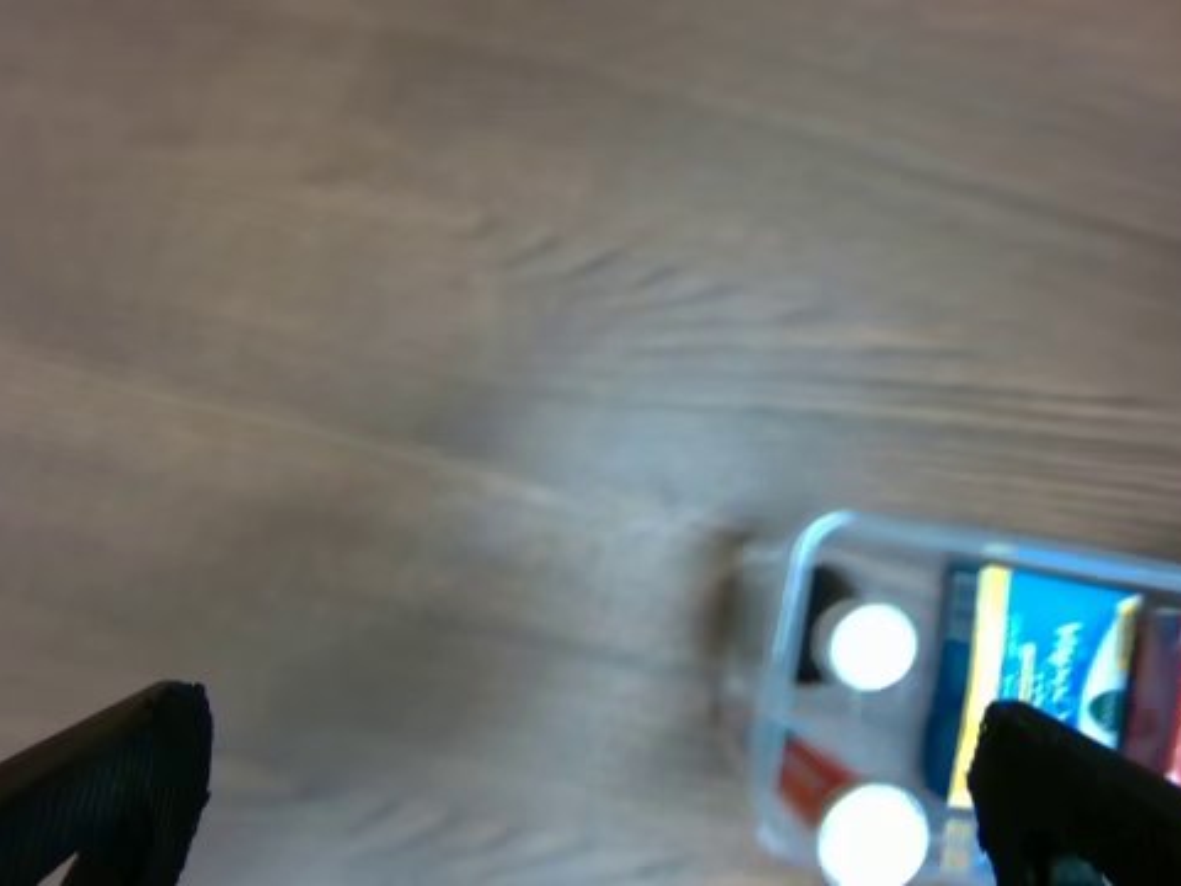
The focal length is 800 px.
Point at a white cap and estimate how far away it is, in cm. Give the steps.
Position in the image: (872, 845)
Edges: (820, 834), (928, 834)
Apparent size = 928 − 820 = 108 px
Physical size ≈ 3.5 cm
Distance from the camera = focal length × physical size ÷ apparent size = 800 × 3.5 ÷ 108 = 25.9 cm
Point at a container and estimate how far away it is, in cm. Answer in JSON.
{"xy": [862, 742], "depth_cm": 39.9}
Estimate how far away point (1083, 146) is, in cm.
43.9
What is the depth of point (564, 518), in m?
0.39
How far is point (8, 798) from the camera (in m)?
0.06
